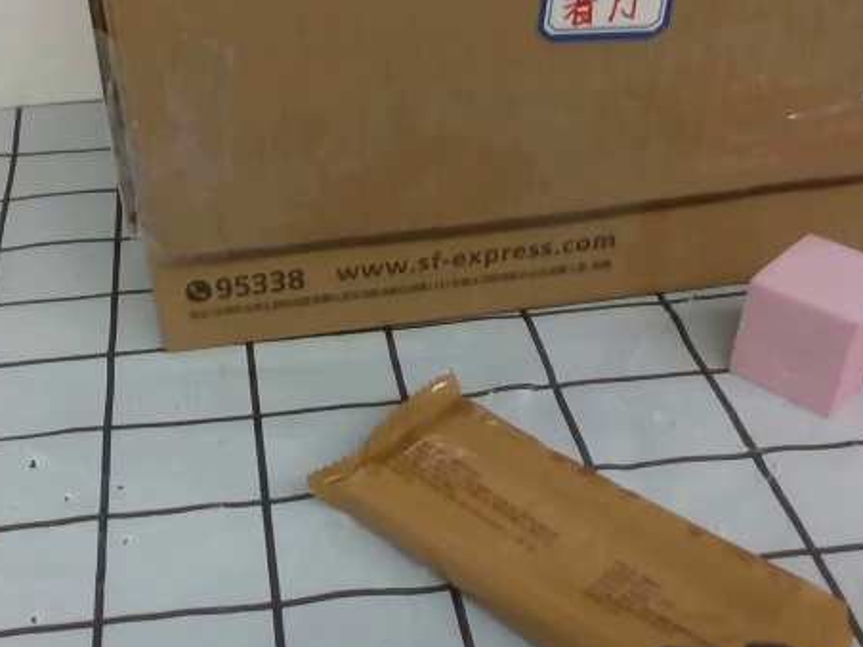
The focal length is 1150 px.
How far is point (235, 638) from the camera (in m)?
0.31
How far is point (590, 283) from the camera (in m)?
0.40
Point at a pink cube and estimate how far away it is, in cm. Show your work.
Pixel: (814, 319)
Endpoints: (790, 399), (847, 247)
Apparent span = √((847 - 790)² + (399 - 247)²) = 162 px
Actual span ≈ 5.1 cm
Distance from the camera = focal length · actual span / apparent span = 1150 · 5.1 / 162 = 36.2 cm
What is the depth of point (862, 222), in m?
0.40
